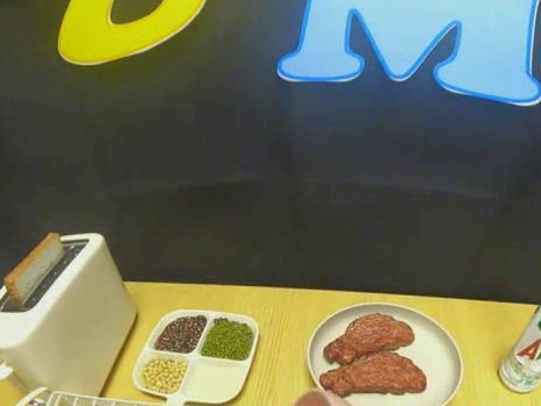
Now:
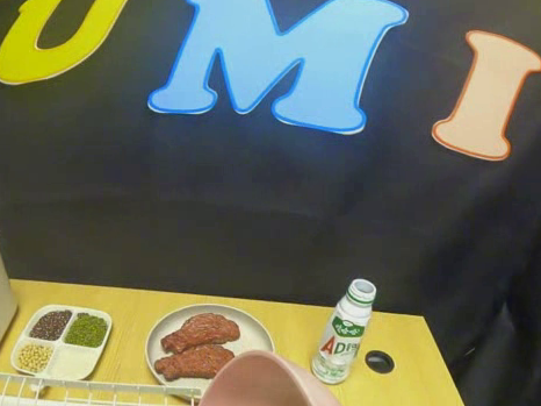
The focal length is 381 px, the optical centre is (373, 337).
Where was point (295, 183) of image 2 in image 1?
[468, 161]
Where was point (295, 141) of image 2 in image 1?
[463, 113]
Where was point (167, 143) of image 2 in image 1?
[307, 118]
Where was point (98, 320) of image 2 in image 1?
[240, 326]
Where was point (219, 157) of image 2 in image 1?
[376, 132]
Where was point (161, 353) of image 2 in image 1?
[326, 364]
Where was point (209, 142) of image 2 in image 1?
[359, 115]
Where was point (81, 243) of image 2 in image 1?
[208, 237]
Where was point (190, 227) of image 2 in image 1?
[346, 214]
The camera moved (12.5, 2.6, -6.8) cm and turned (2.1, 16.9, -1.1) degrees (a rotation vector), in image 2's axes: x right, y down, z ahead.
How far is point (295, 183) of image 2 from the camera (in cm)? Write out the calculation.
In image 1: (468, 161)
Lens distortion: too large to triangulate
Estimated depth ≈ 57.9 cm
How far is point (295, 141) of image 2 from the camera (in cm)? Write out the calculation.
In image 1: (463, 113)
Lens distortion: too large to triangulate
Estimated depth ≈ 52.4 cm
